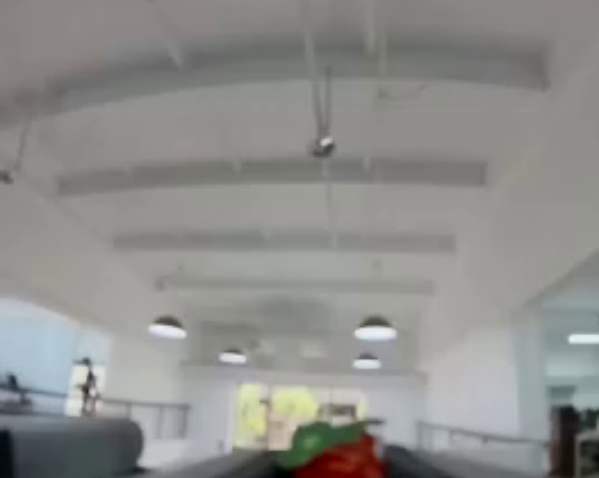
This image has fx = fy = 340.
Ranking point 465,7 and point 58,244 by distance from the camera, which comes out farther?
point 58,244
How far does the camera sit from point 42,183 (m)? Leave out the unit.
4.70
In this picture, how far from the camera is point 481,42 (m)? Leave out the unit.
2.33
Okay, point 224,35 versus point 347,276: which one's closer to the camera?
point 224,35
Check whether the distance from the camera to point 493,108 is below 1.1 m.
No.
